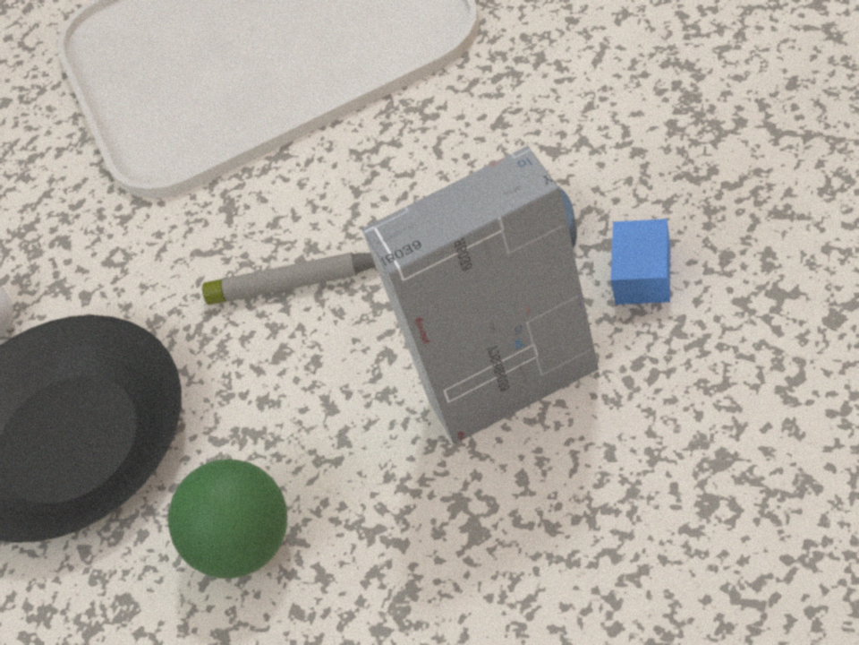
camera range to the marker @ (285, 277):
96.1 cm.
the tray @ (241, 75) depth estimate:
109.6 cm.
the plate @ (80, 422) observed depth:
94.0 cm.
the box @ (487, 292) distance to camera:
78.9 cm.
